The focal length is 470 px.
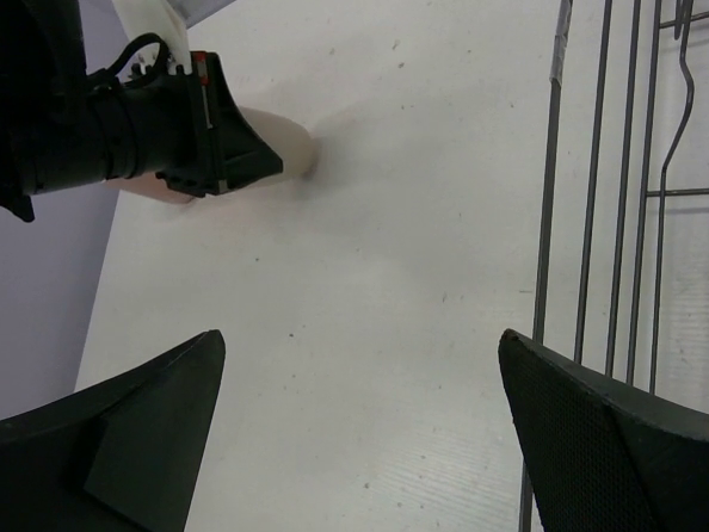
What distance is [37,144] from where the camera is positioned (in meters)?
0.26

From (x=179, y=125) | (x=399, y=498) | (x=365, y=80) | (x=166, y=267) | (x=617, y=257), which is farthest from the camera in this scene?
(x=166, y=267)

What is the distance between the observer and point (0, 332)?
707 mm

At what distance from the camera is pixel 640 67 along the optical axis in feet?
1.00

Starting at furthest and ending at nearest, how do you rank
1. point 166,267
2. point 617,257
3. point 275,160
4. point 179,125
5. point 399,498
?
point 166,267 > point 275,160 > point 399,498 > point 179,125 > point 617,257

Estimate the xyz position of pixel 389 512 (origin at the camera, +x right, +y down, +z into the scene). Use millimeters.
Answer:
(26, 185, 347)

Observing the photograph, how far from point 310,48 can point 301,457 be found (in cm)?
43.9

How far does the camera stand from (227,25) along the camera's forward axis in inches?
26.96

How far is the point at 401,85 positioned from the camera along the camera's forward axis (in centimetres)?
43.8

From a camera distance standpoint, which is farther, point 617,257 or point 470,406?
point 470,406

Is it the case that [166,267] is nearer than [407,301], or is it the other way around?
[407,301]

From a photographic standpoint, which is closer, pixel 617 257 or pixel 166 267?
pixel 617 257

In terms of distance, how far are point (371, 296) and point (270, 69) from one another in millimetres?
346

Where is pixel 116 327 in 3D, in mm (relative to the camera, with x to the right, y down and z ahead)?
(-353, 91, 697)

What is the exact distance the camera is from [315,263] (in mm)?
457

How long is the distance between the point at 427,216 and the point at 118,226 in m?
0.59

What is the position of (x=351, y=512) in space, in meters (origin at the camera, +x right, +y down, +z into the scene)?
(-0.002, 0.196, 0.369)

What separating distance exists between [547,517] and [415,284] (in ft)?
0.90

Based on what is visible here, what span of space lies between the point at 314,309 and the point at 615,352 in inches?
10.11

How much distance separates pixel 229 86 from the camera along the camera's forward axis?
64.0 cm

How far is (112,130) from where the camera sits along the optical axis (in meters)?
0.28

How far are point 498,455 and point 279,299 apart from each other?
0.26 m

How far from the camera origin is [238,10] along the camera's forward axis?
677 mm
